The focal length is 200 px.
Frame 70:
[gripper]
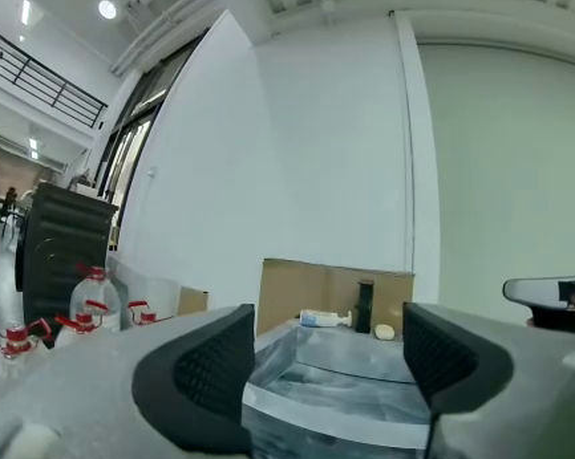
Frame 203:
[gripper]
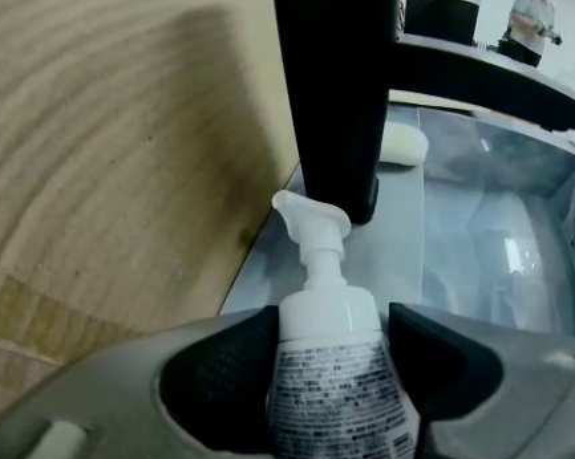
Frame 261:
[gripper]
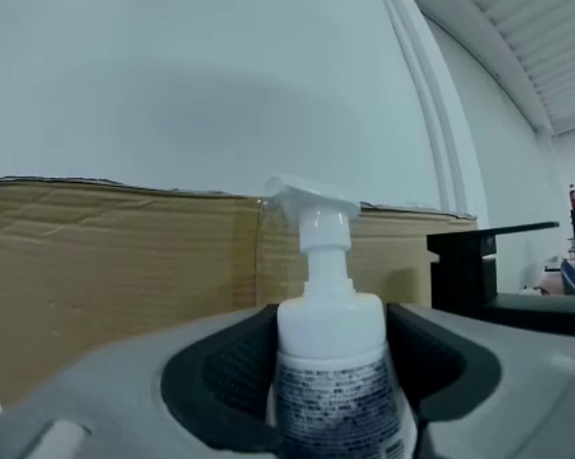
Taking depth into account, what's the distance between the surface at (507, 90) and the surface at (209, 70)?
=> It's about 295.2 cm.
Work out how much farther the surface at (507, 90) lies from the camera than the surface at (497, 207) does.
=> It's 39.2 cm deeper.
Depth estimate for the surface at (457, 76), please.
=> About 70.0 cm.
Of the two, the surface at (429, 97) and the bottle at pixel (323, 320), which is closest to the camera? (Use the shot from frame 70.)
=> the bottle at pixel (323, 320)
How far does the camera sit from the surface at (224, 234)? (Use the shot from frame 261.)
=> About 14.3 cm.
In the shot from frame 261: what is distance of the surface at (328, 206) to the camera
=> The camera is 8.7 cm from the surface at (328, 206).
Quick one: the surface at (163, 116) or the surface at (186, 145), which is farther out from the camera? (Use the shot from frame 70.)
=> The surface at (163, 116) is the more distant one.
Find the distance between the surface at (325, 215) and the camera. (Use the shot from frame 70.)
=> 81.8 cm from the camera.
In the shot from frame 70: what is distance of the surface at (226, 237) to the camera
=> Looks like 105.6 cm.
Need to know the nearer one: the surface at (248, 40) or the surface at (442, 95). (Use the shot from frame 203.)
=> That would be the surface at (442, 95).
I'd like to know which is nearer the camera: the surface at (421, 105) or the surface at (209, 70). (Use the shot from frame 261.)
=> The surface at (209, 70) is closer to the camera.
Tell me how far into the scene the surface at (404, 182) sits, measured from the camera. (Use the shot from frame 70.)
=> Somewhere near 68.1 cm.
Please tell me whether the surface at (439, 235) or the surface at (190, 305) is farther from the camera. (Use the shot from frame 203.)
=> The more distant is the surface at (439, 235).
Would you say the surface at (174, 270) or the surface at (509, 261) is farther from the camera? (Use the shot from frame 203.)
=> The surface at (509, 261) is the farther one.
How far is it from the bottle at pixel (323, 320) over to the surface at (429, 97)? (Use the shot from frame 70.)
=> 127.3 cm
